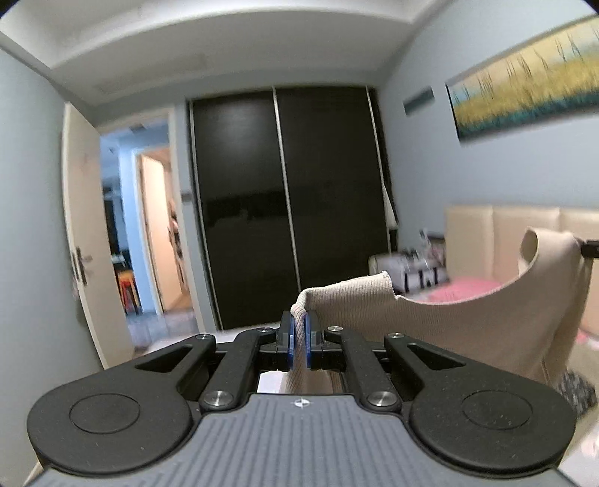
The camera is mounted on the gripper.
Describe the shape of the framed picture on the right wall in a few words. A long, horizontal rectangle
Give me the range from the camera to the pink pillow at (x=468, y=290). In centimetres, please. Round it. The depth is 109 centimetres.
distance from camera to the beige ribbed knit garment at (x=468, y=322), in centimetres? Round it. Around 17 centimetres.
how far between pixel (x=422, y=464) and pixel (x=97, y=133)
In centimetres, please. Round it. My estimate is 260 centimetres.
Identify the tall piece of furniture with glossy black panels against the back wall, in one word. Wardrobe
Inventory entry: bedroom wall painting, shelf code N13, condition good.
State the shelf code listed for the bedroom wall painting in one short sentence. The shelf code is N13.
Camera-to-pixel (x=421, y=111) range, in centimetres? Round it. That's 176 centimetres.
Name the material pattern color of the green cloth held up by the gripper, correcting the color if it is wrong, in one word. Beige
